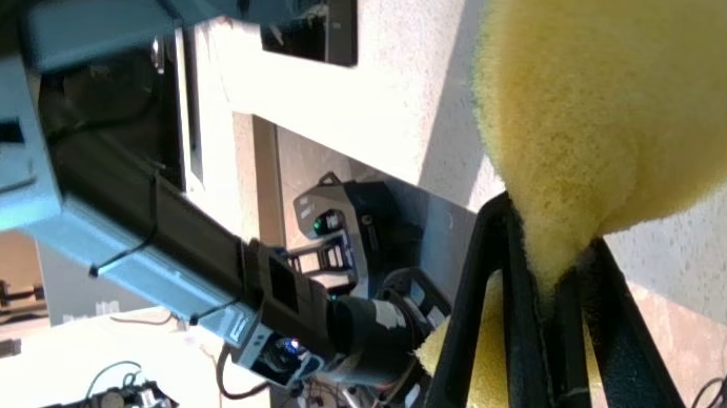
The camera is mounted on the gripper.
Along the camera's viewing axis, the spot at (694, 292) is 37.8 centimetres out.
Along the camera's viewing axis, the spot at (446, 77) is 60.3 centimetres out.
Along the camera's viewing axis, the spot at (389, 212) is 236.5 centimetres out.
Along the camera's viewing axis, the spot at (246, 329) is 55.9 centimetres out.
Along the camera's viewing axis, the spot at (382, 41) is 70.3 centimetres out.
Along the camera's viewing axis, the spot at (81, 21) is 38.1 centimetres out.
